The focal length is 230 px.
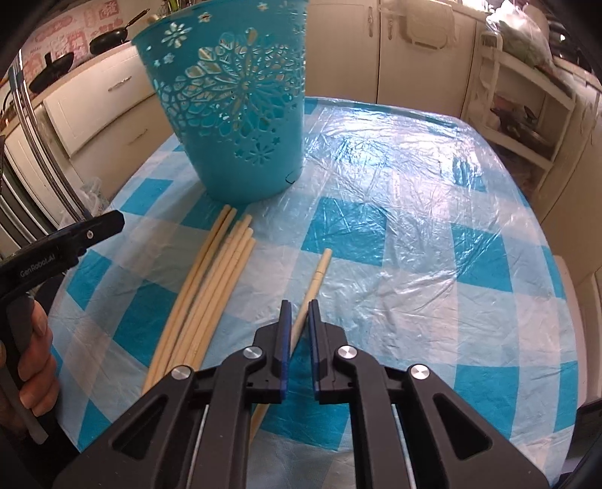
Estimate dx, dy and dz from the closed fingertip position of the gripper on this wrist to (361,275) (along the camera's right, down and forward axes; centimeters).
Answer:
(3.7, -2.2, 1.1)

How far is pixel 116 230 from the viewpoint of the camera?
133 mm

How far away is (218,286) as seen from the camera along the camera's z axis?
0.139 metres

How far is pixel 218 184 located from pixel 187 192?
58 mm

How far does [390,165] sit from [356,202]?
0.223 feet

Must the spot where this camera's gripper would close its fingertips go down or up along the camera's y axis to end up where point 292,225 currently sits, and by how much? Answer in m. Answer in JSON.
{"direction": "up", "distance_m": 0.056}

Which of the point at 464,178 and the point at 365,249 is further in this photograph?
the point at 464,178

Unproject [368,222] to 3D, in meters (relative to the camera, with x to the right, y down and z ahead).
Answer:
(0.050, -0.021, 0.164)

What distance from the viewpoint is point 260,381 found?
0.218 feet

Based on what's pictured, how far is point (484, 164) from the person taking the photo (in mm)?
202

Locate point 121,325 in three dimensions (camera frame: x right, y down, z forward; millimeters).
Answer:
(-133, 54, 126)

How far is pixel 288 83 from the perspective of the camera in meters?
0.120

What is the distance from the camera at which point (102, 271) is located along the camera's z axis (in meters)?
0.156

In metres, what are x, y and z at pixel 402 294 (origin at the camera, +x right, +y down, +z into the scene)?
(0.061, 0.026, 0.129)

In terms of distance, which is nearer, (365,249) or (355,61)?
(365,249)

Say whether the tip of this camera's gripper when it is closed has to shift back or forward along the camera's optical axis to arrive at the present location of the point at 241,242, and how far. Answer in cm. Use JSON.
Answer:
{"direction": "forward", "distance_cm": 2.9}

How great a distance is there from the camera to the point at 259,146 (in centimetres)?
14.7

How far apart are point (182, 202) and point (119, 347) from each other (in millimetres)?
141

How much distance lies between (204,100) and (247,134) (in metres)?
0.039

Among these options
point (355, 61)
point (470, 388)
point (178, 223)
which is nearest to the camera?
point (470, 388)

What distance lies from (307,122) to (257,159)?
0.513ft

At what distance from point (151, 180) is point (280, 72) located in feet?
0.681

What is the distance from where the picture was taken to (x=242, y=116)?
122 millimetres

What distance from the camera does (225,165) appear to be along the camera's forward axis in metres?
0.152

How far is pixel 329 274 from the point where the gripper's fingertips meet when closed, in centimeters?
3.1

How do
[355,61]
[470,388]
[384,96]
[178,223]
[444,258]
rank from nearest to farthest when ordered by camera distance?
[470,388] < [444,258] < [178,223] < [355,61] < [384,96]

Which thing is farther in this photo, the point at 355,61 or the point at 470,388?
the point at 355,61
